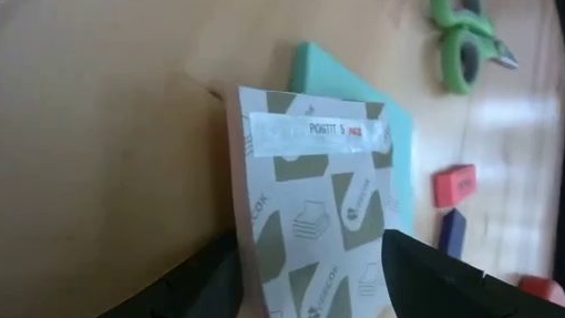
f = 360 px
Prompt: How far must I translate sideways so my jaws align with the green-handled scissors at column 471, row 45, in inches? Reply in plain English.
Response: In the left-right direction, the green-handled scissors at column 471, row 45 is displaced from the claw by 4 inches right.

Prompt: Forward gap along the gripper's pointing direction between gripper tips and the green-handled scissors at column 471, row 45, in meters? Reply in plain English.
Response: The fingertips would come level with the green-handled scissors at column 471, row 45 after a forward move of 0.15 meters.

